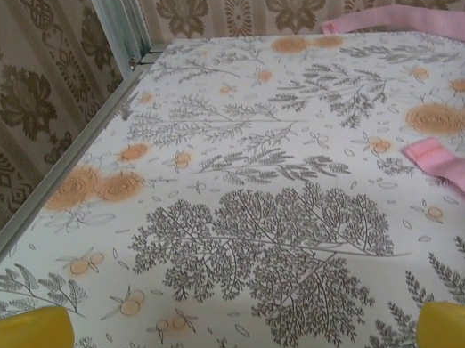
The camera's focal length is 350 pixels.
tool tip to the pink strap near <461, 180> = 19.1 centimetres.
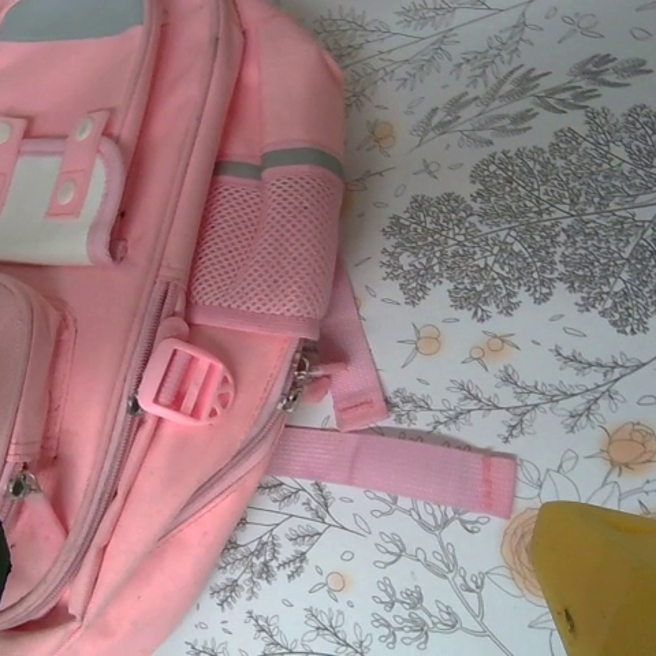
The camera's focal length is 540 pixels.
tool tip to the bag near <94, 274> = 18.4 centimetres.
